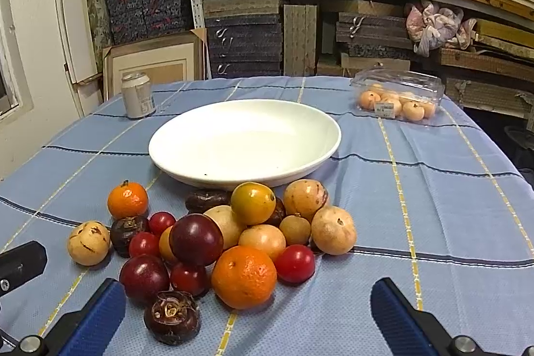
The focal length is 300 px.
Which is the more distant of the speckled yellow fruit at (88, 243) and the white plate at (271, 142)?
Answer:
the white plate
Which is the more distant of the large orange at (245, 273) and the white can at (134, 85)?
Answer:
the white can
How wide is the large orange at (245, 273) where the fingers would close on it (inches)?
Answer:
1.8 in
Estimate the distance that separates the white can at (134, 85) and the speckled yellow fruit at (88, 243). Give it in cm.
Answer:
41.8 cm
